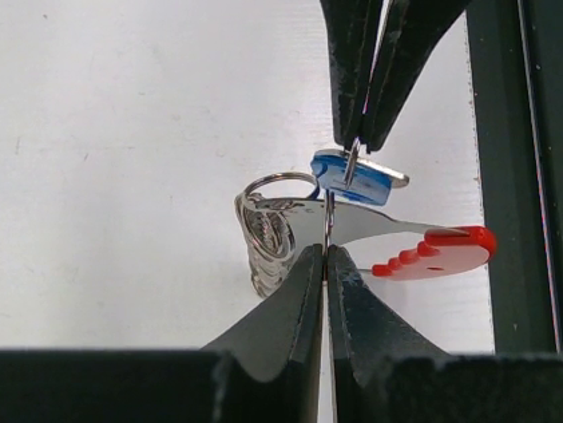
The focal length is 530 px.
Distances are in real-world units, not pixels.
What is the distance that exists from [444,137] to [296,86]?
90mm

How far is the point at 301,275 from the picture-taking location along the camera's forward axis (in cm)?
12.0

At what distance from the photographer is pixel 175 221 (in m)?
0.299

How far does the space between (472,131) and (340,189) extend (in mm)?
179

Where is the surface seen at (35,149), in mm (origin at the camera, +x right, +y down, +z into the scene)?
(-144, -37, 320)

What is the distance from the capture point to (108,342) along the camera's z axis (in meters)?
0.292

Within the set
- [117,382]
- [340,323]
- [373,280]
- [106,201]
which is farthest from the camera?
[106,201]

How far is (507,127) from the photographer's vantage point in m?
0.285

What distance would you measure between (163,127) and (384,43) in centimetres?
23.8

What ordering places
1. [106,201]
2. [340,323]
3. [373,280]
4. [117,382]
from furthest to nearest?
[106,201] > [373,280] > [340,323] > [117,382]

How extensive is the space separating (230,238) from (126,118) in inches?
3.80

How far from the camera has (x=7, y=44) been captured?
337 mm

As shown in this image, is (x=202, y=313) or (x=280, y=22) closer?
(x=202, y=313)

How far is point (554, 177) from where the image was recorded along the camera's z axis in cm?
27.2

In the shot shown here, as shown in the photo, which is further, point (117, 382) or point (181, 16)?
point (181, 16)

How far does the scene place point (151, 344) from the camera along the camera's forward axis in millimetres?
288

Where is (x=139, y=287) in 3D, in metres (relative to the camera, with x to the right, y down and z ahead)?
(-0.077, 0.041, 0.295)

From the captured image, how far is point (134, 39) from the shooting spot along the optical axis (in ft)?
1.066

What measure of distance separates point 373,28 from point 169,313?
232 millimetres

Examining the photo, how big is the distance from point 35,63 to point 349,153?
0.904 feet

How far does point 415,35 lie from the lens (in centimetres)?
8.6

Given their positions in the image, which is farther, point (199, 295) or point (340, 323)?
point (199, 295)

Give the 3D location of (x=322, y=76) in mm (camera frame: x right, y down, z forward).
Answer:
(24, -78, 303)
